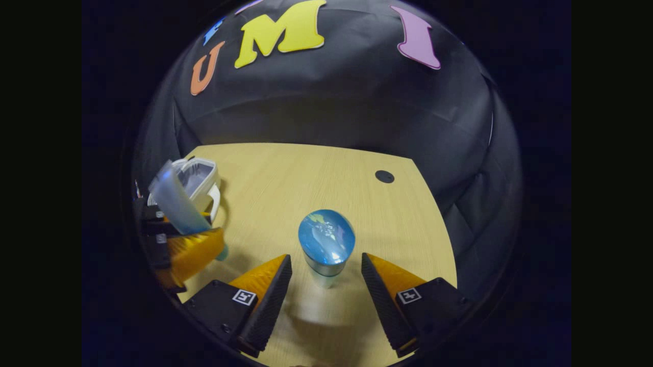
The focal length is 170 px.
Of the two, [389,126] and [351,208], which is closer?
[351,208]

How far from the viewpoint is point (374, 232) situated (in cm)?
30.0

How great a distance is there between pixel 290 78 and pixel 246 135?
31.9 centimetres

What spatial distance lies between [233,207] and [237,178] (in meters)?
0.127

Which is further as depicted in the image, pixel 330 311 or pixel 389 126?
pixel 389 126

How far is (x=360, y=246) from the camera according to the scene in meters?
0.278

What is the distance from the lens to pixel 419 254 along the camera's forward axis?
0.257 m

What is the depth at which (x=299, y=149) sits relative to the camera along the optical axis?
1.780 feet

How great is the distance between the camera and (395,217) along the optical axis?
32.6 centimetres

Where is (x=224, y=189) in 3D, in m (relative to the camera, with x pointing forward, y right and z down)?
(0.388, -0.264, -0.029)

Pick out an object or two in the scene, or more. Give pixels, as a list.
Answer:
- bottle (327, 244)

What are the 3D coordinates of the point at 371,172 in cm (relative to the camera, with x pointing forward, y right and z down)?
(44.6, 13.1, -8.5)

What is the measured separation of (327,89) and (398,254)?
1.838ft

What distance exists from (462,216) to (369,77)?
842 millimetres

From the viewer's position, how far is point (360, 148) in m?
0.584

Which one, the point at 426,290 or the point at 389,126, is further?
the point at 389,126

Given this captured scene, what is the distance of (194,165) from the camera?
1.318ft

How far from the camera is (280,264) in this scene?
0.127 m
